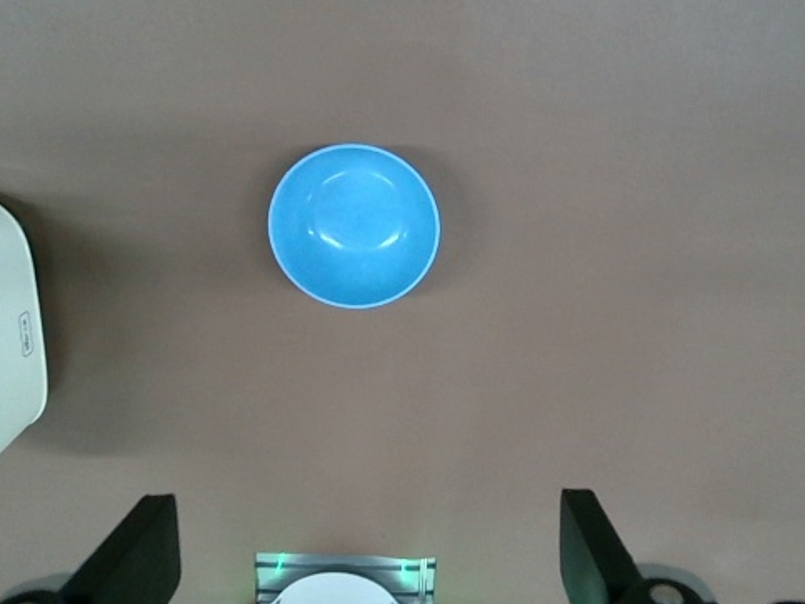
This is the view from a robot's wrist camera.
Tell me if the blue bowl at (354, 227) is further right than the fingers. nope
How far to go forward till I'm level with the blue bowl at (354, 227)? 38.8 centimeters
